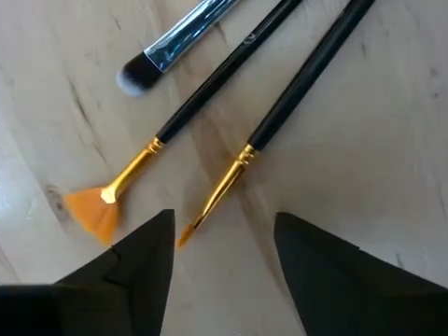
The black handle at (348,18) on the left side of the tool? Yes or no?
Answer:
No.
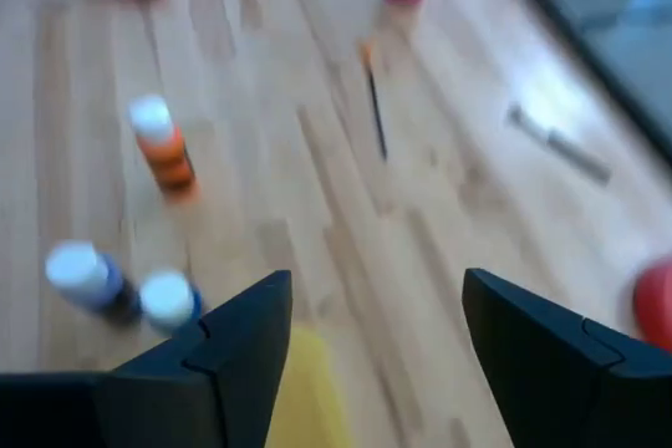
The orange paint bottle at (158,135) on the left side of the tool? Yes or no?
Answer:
Yes.
